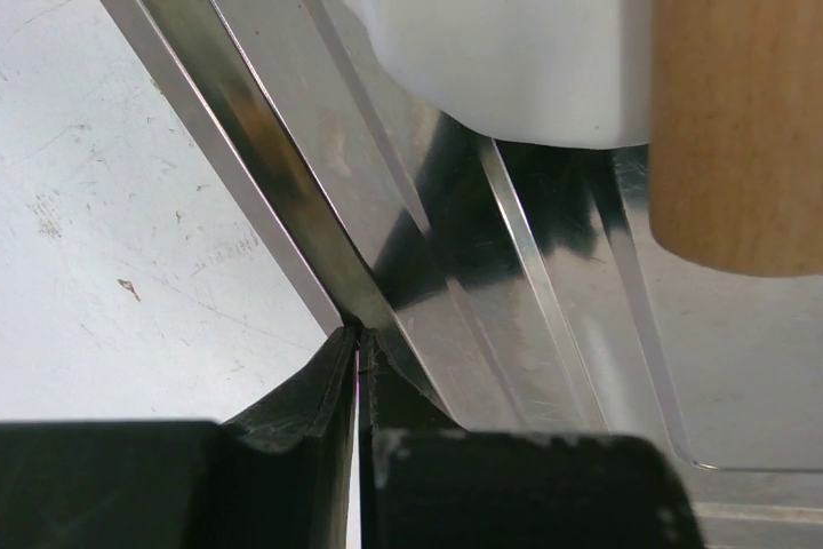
Lateral offset, tool tip to the shiny steel tray near 448,235, in millimetres? Roughly is fine.
right by 24mm
What side-to-side motion aligns the claw with the wooden rolling pin near 758,60, in millimetres? Roughly is fine.
right by 52mm
Along the approach axis, how far is the shiny steel tray near 448,235 ahead of the jaws, in millimetres? Roughly is fine.
approx. 9mm
Quick one: depth of the wooden rolling pin near 758,60, in millimetres? Roughly is fine.
approx. 60mm
